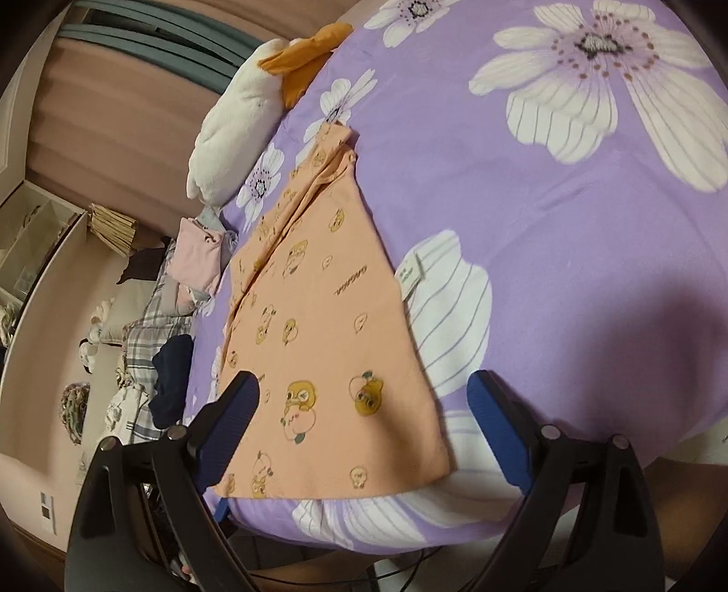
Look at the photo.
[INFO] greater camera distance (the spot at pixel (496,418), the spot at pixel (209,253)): The spot at pixel (209,253).
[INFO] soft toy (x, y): (232,137)
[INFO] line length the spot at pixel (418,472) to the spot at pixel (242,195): 78.5 cm.
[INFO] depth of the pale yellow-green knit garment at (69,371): Not in this picture.
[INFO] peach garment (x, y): (319,319)
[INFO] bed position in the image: (569,273)
